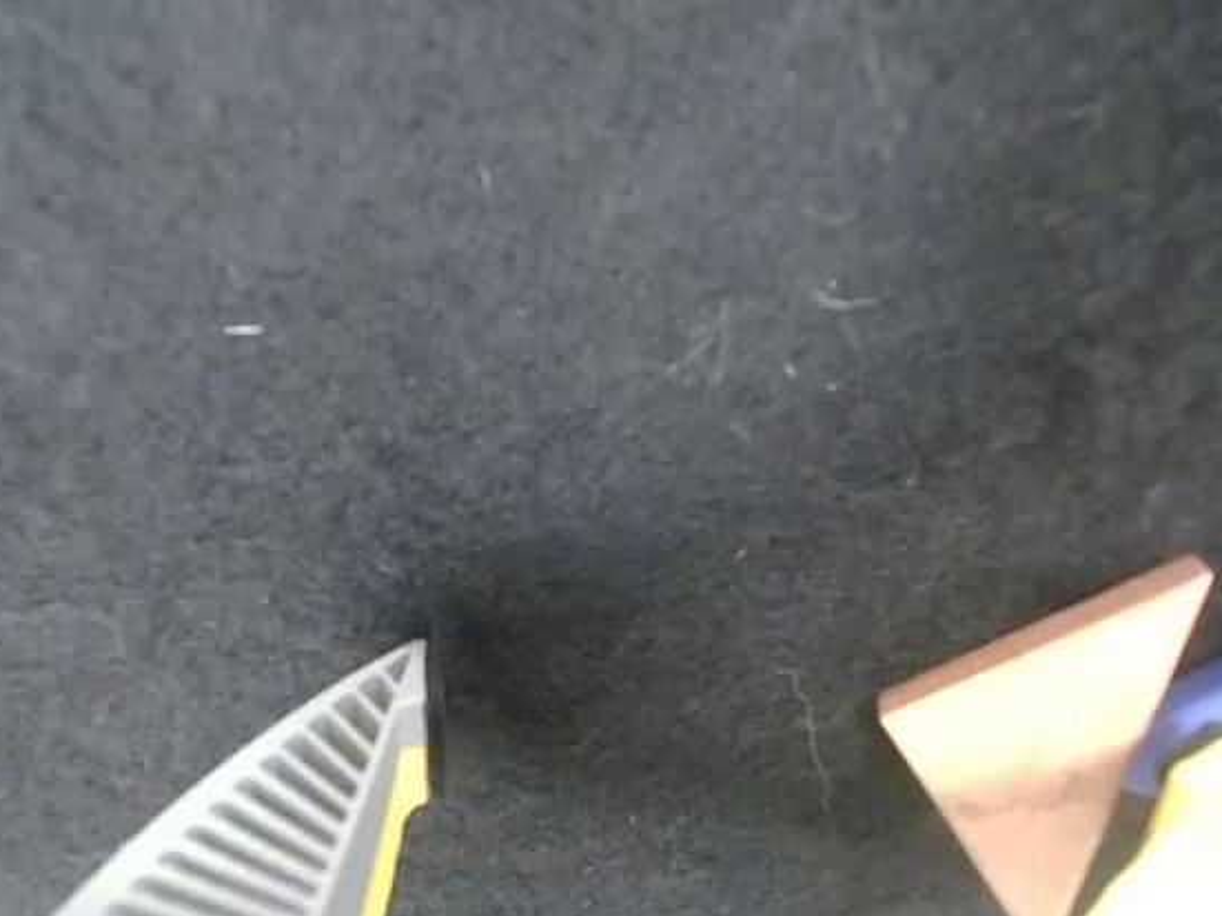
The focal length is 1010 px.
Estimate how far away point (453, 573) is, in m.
0.11
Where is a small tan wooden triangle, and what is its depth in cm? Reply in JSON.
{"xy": [1041, 755], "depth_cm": 11.7}
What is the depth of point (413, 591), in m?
0.11
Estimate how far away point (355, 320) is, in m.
0.10
